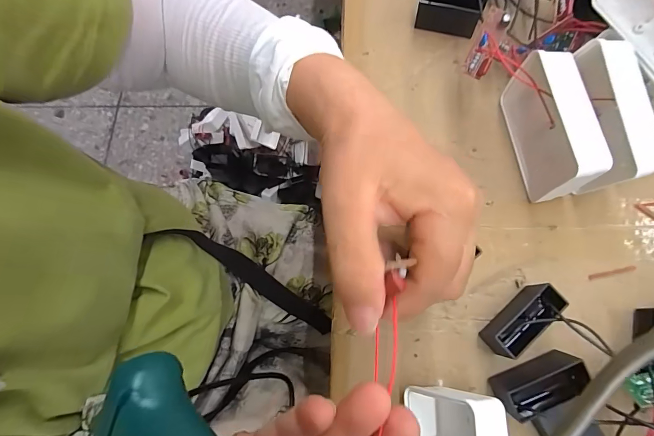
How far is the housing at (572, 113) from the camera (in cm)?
24.2
